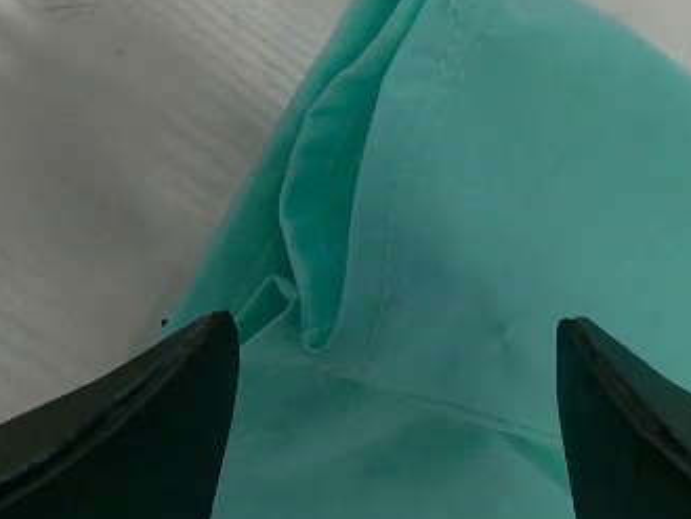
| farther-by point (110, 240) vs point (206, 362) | 36mm |
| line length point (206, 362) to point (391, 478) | 75mm |
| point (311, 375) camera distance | 182mm |
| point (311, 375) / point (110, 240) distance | 51mm |
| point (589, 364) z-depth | 117mm |
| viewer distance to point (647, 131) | 193mm |
